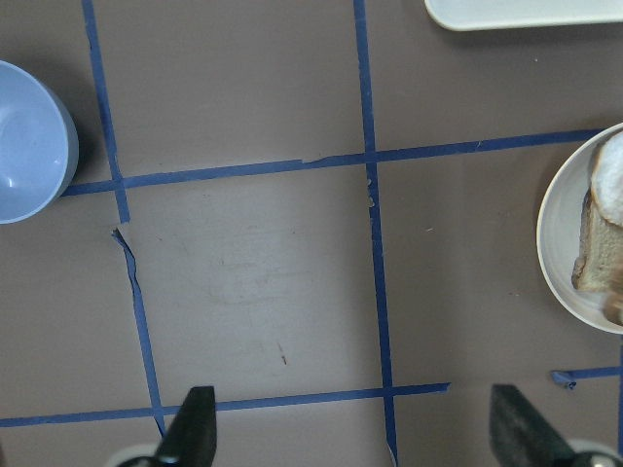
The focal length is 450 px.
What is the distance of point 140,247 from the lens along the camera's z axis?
443mm

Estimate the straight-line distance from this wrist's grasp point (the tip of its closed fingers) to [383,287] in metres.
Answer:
0.292

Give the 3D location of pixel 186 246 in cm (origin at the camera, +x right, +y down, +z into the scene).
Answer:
(-12.5, 1.1, 44.2)

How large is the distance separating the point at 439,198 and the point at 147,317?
31.2cm

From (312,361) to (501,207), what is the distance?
24.0cm

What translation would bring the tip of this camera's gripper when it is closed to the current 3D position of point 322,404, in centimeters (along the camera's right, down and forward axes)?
(-0.4, 11.8, 31.0)

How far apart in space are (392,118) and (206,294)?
9.76 inches

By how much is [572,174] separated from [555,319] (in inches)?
5.71

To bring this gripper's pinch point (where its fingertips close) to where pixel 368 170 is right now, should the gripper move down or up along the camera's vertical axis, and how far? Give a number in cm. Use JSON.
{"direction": "up", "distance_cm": 11.9}

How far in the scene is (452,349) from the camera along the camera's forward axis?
45.7cm

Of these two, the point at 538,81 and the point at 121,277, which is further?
the point at 121,277

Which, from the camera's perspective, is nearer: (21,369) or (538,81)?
(538,81)

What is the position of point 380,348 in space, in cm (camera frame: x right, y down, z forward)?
(6.7, 11.5, 45.8)

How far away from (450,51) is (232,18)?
0.198 metres

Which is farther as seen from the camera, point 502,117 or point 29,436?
point 29,436

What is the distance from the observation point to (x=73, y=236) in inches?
17.41

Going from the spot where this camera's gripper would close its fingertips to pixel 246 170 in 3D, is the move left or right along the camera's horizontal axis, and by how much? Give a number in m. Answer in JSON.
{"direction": "left", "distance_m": 0.076}

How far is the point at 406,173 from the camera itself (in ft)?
1.401

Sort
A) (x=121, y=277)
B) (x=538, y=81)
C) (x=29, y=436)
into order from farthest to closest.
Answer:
1. (x=29, y=436)
2. (x=121, y=277)
3. (x=538, y=81)

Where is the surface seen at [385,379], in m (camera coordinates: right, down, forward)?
(0.074, 0.149, 0.464)

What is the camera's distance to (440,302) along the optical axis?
0.449 m

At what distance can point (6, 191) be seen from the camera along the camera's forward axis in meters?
0.422

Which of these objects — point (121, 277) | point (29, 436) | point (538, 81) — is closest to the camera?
point (538, 81)

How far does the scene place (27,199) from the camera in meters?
0.413

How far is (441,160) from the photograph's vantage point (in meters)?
0.424

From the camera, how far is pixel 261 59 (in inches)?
16.17

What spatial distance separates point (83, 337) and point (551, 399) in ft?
1.592
